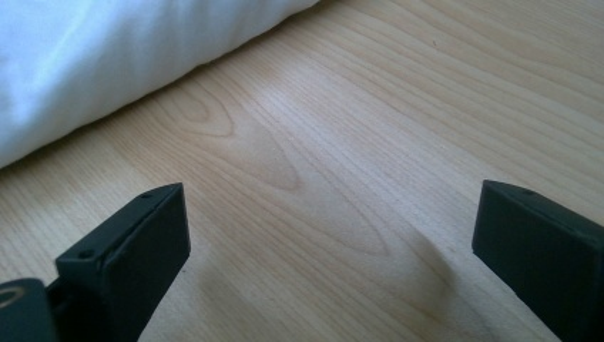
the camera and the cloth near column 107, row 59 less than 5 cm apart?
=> no
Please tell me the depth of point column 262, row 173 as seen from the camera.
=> about 12.1 cm
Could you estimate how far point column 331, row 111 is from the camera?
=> about 13.5 cm
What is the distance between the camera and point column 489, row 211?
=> about 8.2 cm
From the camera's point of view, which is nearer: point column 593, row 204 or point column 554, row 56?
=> point column 593, row 204
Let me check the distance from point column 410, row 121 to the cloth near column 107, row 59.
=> about 11.9 cm
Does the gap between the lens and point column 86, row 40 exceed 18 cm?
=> no
